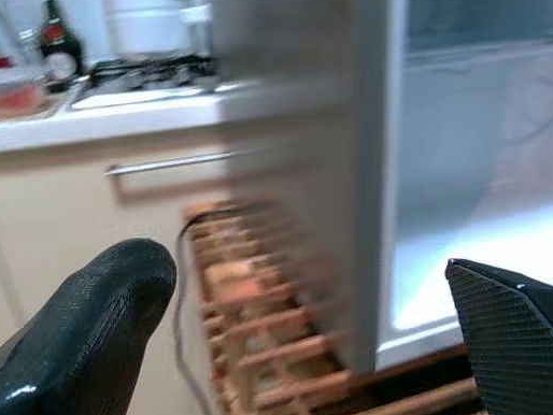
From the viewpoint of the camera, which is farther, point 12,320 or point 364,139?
point 12,320

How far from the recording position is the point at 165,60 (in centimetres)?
87.4

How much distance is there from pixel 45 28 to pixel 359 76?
0.922 meters

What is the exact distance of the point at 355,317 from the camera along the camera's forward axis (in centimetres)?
31.8

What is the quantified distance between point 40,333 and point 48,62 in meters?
1.046

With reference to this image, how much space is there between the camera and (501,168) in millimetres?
566

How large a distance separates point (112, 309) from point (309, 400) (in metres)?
0.305

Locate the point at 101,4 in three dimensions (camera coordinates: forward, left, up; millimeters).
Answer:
(1003, 401, 464)

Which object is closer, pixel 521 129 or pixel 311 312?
pixel 311 312

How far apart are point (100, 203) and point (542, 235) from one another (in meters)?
0.583

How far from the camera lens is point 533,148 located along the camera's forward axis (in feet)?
1.844

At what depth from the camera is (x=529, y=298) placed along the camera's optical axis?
0.075 meters

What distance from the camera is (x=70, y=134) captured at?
0.604 metres

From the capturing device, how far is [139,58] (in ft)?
2.956

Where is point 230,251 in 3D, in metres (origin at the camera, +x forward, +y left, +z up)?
(0.558, 0.059, -0.056)

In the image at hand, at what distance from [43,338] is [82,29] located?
3.697ft

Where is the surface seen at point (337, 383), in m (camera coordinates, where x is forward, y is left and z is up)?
(0.343, -0.048, -0.140)

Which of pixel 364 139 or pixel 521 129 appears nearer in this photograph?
pixel 364 139

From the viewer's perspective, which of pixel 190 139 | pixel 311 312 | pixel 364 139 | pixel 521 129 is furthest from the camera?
pixel 190 139

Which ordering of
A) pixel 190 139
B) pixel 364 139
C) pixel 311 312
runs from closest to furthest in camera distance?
pixel 364 139 → pixel 311 312 → pixel 190 139

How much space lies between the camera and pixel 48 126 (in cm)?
59.2

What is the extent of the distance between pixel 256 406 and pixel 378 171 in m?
0.200

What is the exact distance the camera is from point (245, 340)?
41.2 centimetres
